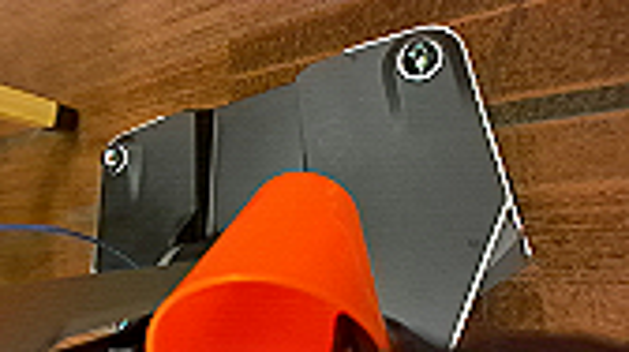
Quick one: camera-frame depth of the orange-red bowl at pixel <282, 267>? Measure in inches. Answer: 4.0 in
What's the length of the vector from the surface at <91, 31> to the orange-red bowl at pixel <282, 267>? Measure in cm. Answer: 115.3 cm
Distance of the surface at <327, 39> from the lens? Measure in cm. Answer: 68.7 cm
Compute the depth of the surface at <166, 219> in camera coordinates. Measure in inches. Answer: 21.2 in
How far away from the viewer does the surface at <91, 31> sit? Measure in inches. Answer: 38.0 in
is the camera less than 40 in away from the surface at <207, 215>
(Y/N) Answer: Y
